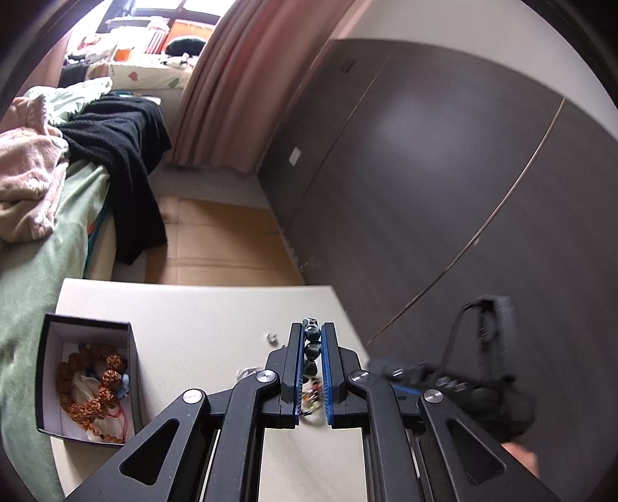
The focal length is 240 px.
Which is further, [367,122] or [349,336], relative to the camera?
[367,122]

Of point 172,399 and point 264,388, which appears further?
point 172,399

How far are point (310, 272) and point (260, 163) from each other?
3.221 ft

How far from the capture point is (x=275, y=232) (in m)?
1.270

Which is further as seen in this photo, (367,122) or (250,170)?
(250,170)

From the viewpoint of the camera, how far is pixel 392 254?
2.355ft

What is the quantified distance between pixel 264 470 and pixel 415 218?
2.278 feet

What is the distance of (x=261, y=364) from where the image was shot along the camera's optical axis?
0.268 m

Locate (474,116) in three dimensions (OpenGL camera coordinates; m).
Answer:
(0.475, 0.442, -0.459)

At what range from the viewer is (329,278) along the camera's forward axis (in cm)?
95.4

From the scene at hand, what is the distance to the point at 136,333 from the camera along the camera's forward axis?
0.692 feet

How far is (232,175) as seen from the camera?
59.07 inches

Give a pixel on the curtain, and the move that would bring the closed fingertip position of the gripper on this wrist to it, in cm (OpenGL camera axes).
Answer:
(247,77), offset (-36.4, 113.6, -87.9)

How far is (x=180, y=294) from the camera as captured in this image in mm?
278

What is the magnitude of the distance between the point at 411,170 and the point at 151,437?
79.9 cm

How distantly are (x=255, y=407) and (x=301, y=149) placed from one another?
51.32 inches

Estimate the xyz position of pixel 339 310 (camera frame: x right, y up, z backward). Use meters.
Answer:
(0.048, -0.070, -0.396)

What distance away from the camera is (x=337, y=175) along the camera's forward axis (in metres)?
0.941

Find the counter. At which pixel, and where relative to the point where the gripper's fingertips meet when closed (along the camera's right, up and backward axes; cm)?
(201, 317), offset (-13.8, -2.6, -14.3)

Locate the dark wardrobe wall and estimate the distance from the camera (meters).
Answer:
(444, 185), 0.569 meters

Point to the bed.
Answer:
(35, 270)
